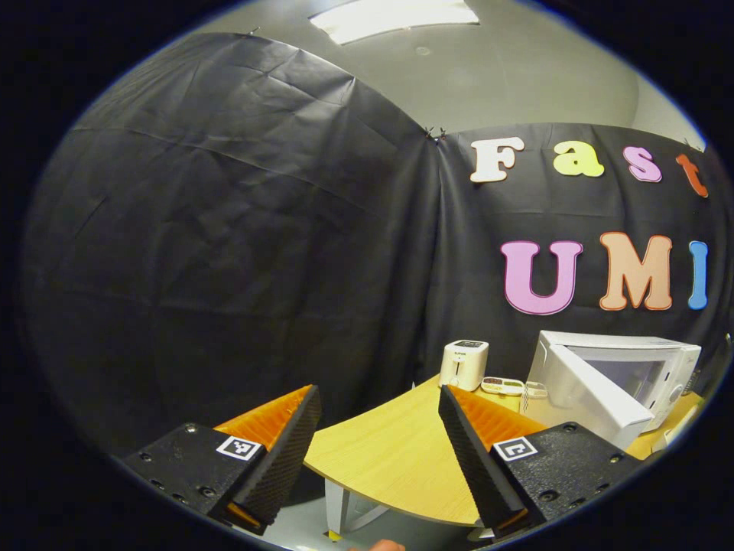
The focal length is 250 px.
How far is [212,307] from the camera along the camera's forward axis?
0.391 meters

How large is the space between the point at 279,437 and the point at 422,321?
2.970 ft

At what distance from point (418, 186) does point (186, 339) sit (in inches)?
38.96

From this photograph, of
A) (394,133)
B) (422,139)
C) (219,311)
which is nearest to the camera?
(219,311)

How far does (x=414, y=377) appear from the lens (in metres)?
0.897

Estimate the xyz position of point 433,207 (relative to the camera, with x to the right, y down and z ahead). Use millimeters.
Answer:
(286, -341, 1002)

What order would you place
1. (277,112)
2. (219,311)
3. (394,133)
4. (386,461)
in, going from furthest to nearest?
(394,133) → (277,112) → (219,311) → (386,461)

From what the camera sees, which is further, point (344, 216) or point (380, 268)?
point (380, 268)

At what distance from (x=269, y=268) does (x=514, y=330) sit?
2.675 ft

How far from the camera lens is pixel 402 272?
0.855 meters

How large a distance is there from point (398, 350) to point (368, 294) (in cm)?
28.1

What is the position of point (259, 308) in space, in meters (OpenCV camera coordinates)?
(-0.220, 0.076, 0.462)

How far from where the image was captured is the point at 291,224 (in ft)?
1.718

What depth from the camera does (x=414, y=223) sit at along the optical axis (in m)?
0.916

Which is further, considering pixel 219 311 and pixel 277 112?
pixel 277 112

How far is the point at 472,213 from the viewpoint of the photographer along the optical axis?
938 millimetres

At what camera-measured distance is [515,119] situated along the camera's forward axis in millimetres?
885

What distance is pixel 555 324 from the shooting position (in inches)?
24.73

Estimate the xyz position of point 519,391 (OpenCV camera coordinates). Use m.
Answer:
(0.479, 0.417, 0.582)

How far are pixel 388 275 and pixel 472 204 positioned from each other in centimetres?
55.0

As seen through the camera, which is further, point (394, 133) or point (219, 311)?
point (394, 133)

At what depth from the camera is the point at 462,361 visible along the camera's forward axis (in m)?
0.616

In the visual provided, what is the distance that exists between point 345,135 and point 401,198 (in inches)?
13.15
